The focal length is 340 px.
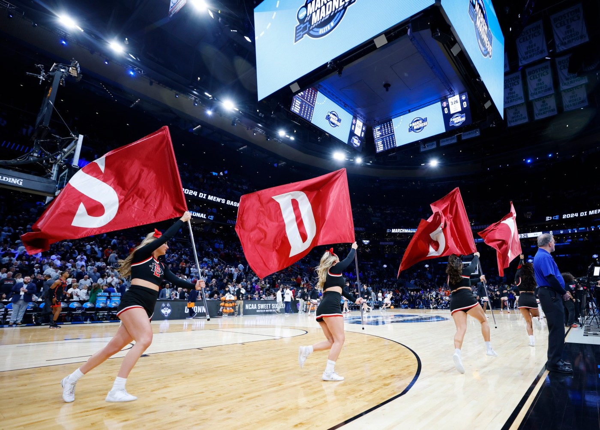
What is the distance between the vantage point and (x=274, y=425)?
9.07ft

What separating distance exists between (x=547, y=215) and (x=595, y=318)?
22.8m

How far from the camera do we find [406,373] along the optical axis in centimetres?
468

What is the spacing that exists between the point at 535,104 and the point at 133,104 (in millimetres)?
23371

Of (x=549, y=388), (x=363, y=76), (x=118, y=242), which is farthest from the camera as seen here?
(x=118, y=242)

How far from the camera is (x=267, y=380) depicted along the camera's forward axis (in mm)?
4348

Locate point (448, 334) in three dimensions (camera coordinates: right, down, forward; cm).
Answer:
(420, 339, 954)

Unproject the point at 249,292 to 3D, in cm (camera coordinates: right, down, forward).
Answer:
(-319, 488, 2128)

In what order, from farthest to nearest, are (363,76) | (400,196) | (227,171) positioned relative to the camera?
(400,196) → (227,171) → (363,76)

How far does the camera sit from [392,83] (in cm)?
1479

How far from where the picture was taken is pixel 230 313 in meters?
17.4

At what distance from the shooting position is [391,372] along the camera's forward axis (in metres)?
4.76

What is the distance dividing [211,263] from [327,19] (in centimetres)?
1711

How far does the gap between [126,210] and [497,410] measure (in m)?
4.63

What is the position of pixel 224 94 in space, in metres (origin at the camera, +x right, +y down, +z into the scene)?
(-4.17, -6.67, 18.55)

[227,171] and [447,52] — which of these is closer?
[447,52]

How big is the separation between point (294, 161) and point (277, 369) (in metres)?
24.9

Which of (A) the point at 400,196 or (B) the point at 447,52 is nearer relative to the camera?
(B) the point at 447,52

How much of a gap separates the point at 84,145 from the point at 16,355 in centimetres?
1838

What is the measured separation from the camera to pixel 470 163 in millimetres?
31281

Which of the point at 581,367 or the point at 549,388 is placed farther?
the point at 581,367

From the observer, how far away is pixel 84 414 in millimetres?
2953

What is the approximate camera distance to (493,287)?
26547 mm
